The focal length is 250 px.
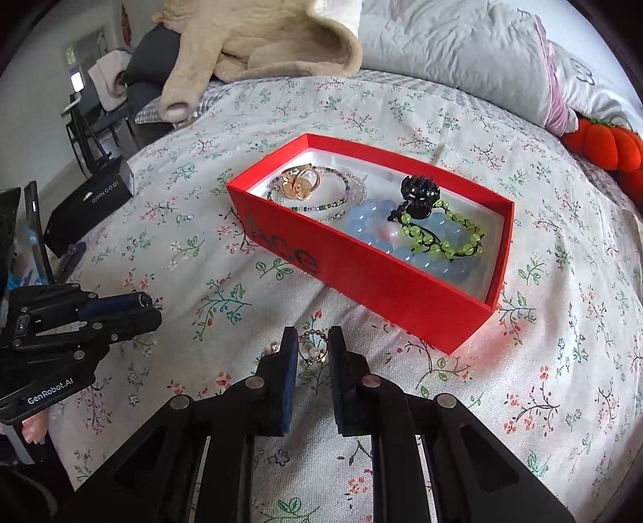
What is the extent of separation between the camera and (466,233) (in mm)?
124

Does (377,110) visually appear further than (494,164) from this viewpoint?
Yes

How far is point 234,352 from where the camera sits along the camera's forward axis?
0.146 metres

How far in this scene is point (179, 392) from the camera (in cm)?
12.7

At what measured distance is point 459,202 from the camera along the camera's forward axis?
141 millimetres

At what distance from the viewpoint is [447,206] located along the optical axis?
0.141 m

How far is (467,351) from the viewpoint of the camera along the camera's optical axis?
12.5cm

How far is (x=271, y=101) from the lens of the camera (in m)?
0.441

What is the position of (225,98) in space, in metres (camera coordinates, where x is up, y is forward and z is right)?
(0.458, 0.508, -0.237)

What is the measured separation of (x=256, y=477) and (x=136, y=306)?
0.130 m

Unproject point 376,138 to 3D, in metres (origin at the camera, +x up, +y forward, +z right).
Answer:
(0.198, 0.324, 0.093)

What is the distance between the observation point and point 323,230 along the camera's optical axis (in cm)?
12.4

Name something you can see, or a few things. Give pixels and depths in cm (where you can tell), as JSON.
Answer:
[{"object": "blue bead bracelet", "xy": [370, 225]}, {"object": "small beaded ring", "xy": [315, 351]}, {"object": "red box", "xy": [402, 290], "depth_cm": 11.5}, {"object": "gold ring", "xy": [299, 181]}, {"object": "green bead bracelet", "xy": [442, 237]}]

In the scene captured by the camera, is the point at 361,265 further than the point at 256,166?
No

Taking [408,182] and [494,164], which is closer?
[408,182]

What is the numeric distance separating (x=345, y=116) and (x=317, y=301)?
0.361 metres

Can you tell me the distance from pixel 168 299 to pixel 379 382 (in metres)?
0.168

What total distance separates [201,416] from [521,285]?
21.9 centimetres
